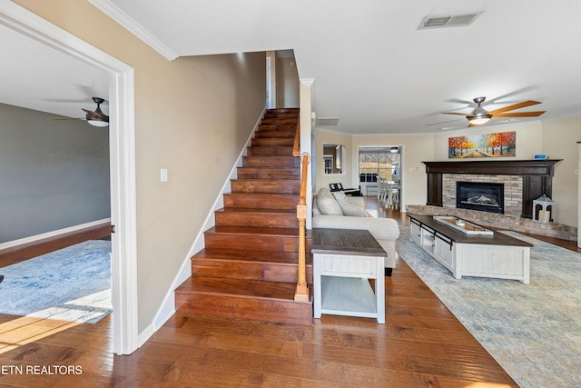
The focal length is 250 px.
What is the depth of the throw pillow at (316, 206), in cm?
327.7
